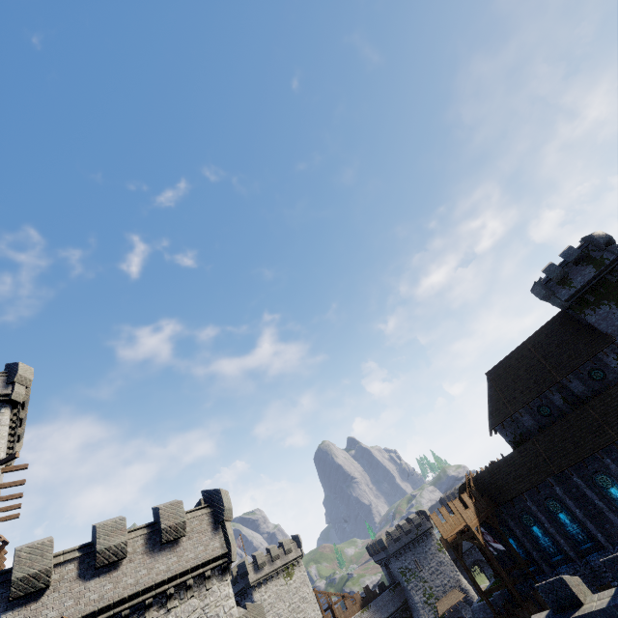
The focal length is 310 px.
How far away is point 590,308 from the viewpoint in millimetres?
30922

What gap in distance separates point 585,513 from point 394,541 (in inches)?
1511

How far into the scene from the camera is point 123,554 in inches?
615

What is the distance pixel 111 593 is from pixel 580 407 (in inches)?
1519

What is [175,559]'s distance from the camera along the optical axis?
16766 mm

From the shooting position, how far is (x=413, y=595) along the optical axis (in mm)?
51875

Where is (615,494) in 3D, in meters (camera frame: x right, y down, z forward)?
(26.09, 15.82, 26.30)

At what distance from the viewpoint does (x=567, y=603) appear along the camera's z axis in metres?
12.6

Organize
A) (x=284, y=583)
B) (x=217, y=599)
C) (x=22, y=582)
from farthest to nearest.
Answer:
(x=284, y=583) → (x=217, y=599) → (x=22, y=582)

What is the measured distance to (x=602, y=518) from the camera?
87.7 ft

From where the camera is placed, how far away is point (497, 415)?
35906mm

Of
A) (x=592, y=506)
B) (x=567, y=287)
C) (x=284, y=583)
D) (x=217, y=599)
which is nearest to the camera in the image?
(x=217, y=599)

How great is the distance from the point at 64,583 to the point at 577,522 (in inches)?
1517

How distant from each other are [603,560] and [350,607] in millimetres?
54819

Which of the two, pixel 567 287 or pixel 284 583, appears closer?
pixel 567 287

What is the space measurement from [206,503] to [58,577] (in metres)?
7.44

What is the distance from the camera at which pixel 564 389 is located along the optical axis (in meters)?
31.8

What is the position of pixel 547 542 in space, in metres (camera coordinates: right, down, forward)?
(22.64, 22.09, 29.27)

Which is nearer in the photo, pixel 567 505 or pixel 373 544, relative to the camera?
pixel 567 505

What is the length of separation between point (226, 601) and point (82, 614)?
6.82 meters

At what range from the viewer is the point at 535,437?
31.9m

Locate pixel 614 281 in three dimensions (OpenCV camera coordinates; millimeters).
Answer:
(29332, -2641, 29656)

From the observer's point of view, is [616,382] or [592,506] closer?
[592,506]
